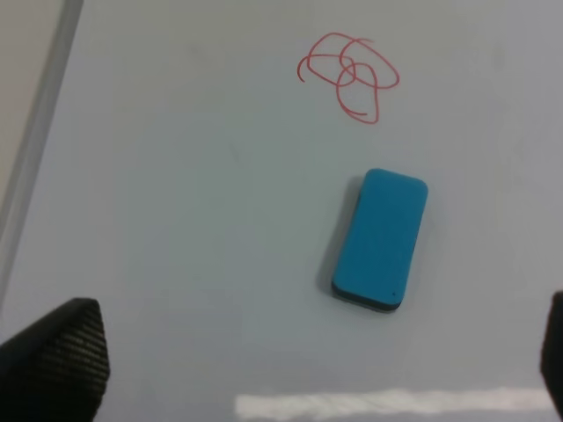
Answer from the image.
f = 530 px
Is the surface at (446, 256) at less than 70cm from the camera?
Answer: Yes.
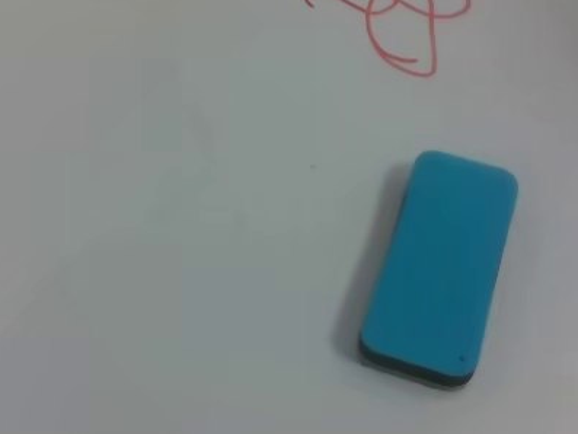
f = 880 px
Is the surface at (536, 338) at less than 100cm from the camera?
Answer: Yes.
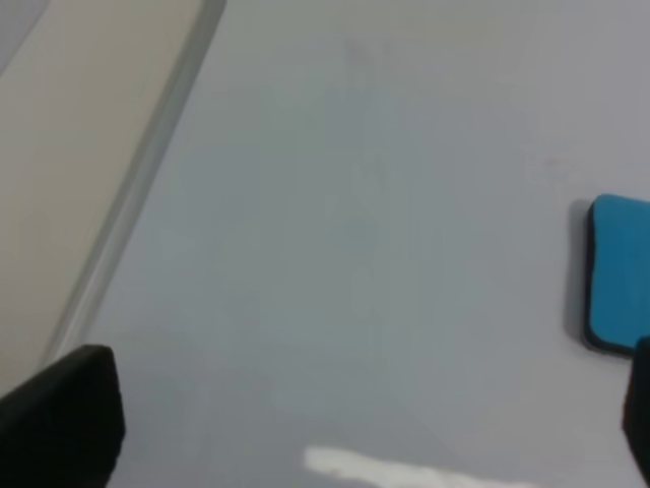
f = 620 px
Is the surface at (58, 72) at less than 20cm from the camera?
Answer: No.
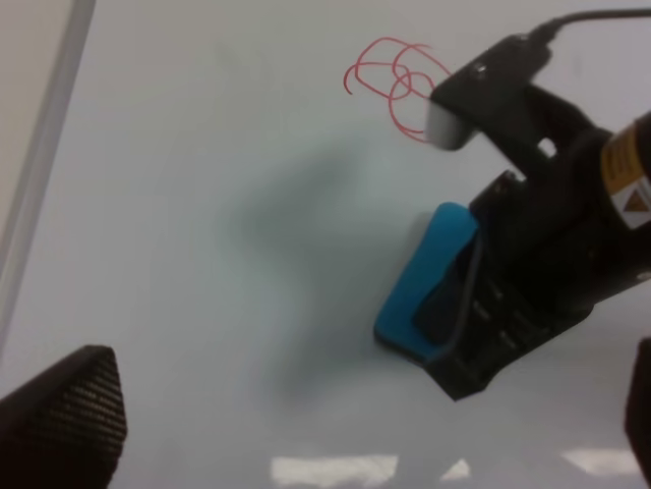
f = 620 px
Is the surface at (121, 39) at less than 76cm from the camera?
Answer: Yes.
